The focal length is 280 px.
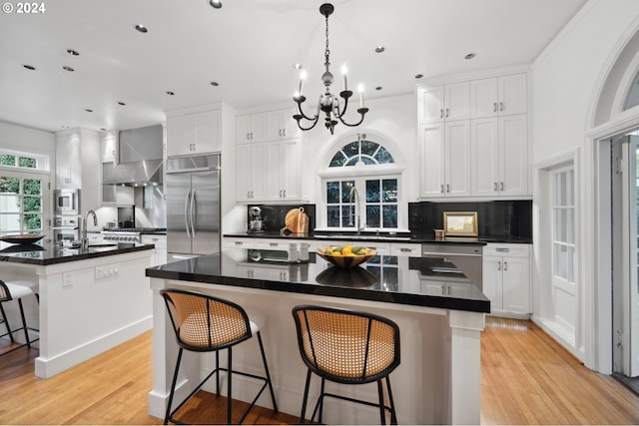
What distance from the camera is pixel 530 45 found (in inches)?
109

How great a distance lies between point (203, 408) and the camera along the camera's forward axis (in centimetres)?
176

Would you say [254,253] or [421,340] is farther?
[254,253]

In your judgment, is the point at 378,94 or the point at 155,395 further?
the point at 378,94

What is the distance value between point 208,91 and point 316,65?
1.63m

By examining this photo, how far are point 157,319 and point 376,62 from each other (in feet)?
10.3

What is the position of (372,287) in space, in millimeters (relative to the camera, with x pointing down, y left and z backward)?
(333, -237, -1247)

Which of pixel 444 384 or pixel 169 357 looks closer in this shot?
pixel 444 384

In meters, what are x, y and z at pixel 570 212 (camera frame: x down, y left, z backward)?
(-0.01, -2.34, -2.62)

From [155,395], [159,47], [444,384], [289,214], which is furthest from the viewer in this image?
[289,214]

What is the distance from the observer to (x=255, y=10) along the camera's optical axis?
2266 millimetres

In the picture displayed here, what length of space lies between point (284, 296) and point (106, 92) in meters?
4.08

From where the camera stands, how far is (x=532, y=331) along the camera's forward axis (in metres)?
2.83

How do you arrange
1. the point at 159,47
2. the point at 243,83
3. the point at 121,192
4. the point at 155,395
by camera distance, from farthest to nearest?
the point at 121,192 > the point at 243,83 > the point at 159,47 > the point at 155,395

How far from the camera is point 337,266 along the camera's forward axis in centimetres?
168

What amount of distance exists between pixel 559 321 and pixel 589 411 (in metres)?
1.25

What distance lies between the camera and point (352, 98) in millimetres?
4012

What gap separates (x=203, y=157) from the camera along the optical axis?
4.26m

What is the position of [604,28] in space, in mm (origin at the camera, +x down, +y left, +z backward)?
(-1354, -2090, -2057)

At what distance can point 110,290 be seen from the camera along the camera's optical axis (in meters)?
2.58

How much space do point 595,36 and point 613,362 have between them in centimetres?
249

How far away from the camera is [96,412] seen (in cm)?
172

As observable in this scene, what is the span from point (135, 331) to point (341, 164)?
3.28 metres
